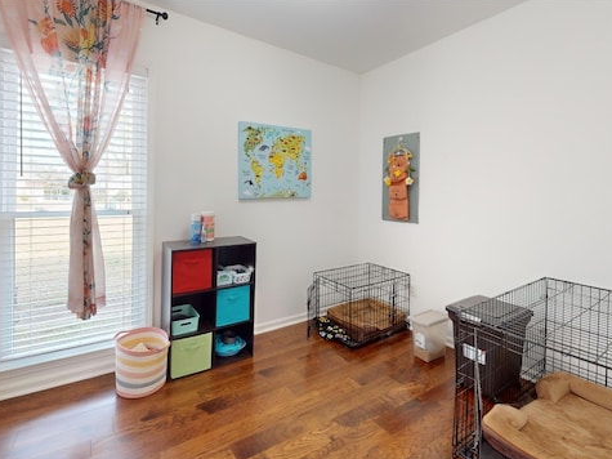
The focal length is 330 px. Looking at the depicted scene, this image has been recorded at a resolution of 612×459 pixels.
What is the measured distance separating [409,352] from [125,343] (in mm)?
2078

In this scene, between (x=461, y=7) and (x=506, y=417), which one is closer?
(x=506, y=417)

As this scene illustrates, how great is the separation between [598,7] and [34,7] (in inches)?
125

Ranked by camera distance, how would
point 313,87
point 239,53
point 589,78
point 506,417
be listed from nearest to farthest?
point 506,417 < point 589,78 < point 239,53 < point 313,87

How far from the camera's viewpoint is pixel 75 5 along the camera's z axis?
1.79 meters

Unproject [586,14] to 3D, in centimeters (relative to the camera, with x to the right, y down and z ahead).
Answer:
(161, -124, 207)

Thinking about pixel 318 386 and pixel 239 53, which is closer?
pixel 318 386

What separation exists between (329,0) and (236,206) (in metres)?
1.58

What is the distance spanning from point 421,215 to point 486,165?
2.09 ft

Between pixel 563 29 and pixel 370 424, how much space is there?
2.59m

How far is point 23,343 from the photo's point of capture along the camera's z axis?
72.7 inches

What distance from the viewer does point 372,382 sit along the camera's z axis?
222cm

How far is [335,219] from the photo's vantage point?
3.38m

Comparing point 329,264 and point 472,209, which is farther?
point 329,264

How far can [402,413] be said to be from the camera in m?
1.92

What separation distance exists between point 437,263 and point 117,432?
255 cm

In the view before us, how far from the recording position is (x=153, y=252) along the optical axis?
226 cm

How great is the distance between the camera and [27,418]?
164 centimetres

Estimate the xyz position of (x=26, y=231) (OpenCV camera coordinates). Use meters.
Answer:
(-1.67, 0.01, 1.81)

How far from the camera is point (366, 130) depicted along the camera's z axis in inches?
135

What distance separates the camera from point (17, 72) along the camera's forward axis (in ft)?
5.69

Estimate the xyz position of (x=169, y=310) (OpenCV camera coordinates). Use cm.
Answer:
(-92, 54, 212)

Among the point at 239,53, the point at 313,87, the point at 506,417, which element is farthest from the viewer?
the point at 313,87
